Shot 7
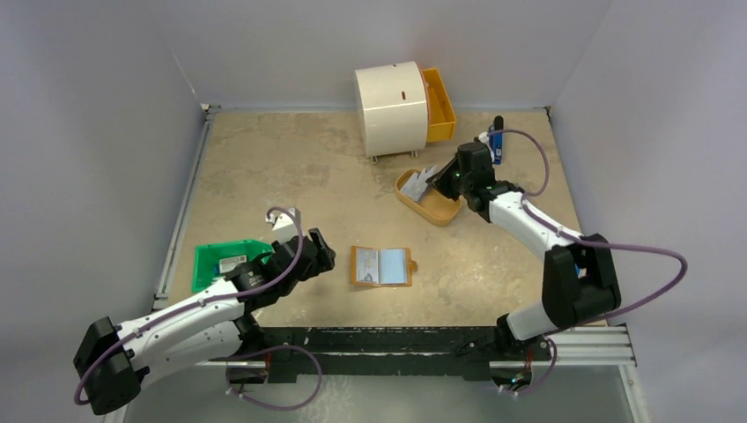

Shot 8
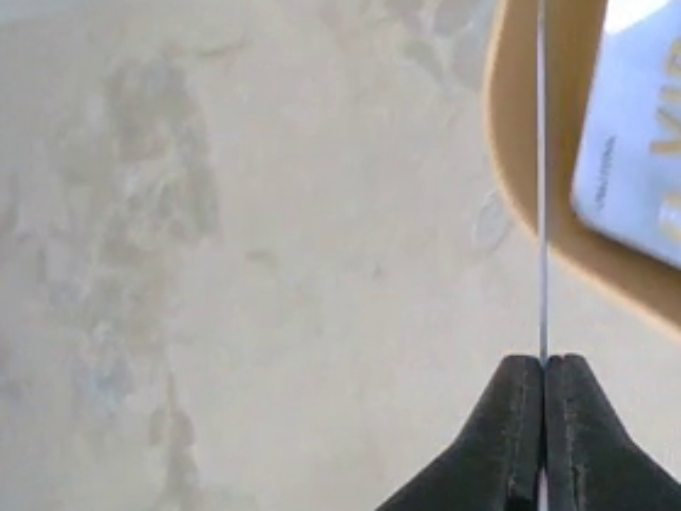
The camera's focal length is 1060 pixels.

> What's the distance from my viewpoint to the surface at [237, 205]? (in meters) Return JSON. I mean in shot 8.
{"result_m": 0.433}
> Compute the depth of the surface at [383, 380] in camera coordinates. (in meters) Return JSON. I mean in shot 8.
{"result_m": 0.384}
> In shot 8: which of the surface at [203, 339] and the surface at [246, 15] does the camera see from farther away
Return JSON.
{"result": "surface at [203, 339]"}
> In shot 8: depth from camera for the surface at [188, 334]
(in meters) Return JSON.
{"result_m": 0.486}
